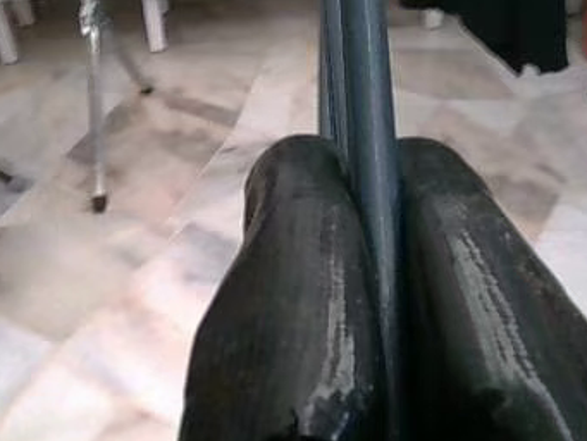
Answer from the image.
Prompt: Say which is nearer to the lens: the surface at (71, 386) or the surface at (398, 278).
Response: The surface at (398, 278).

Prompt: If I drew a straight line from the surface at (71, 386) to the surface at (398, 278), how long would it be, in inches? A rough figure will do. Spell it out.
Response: Forty inches.

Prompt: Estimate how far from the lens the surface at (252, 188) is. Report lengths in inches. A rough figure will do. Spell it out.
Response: Four inches.

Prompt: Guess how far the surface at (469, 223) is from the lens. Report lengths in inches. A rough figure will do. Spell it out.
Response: Three inches.

